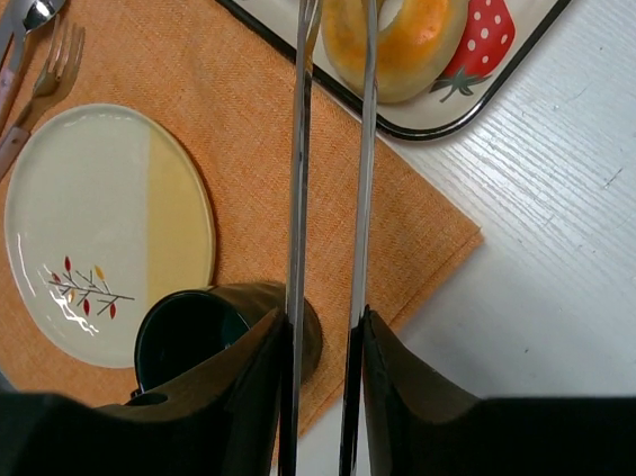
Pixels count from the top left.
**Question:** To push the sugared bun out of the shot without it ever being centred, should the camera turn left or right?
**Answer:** left

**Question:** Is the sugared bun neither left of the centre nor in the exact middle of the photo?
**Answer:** yes

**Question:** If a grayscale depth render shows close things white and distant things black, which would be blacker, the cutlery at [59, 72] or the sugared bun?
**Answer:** the cutlery

